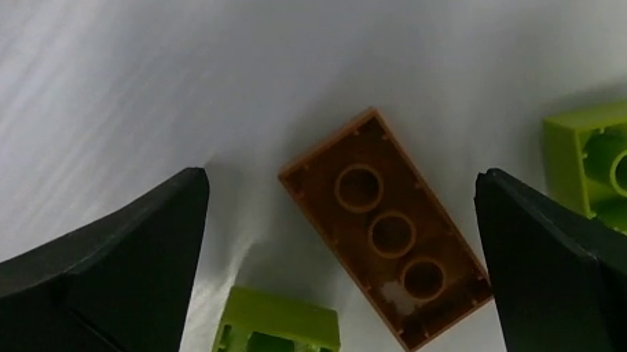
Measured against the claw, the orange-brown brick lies right.
